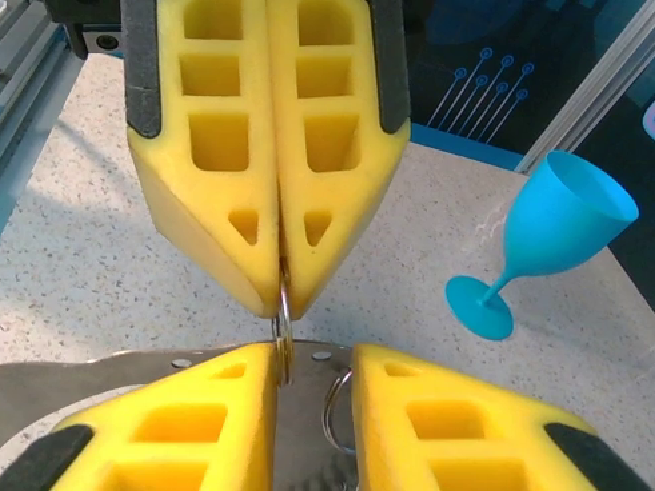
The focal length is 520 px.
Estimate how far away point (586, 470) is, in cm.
5.5
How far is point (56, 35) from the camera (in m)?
0.60
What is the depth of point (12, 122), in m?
0.47
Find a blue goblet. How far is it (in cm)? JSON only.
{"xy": [570, 207], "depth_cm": 39.2}
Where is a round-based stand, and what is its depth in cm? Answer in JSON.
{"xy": [487, 320], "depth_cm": 49.8}
